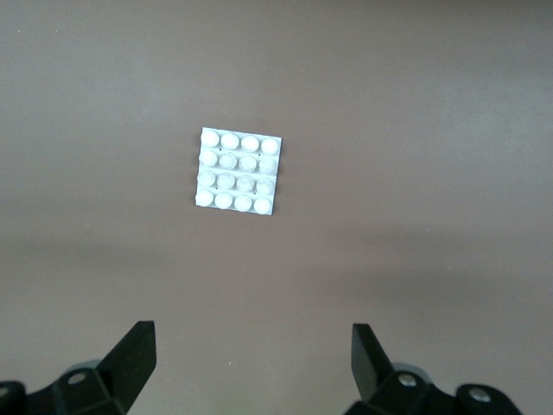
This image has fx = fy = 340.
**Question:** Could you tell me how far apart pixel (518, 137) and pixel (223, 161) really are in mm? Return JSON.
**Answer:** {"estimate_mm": 477}

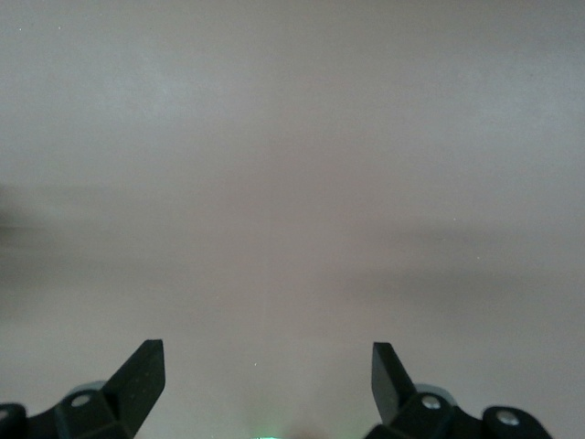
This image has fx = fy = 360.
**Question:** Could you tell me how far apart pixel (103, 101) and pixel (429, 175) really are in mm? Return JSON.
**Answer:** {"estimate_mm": 525}

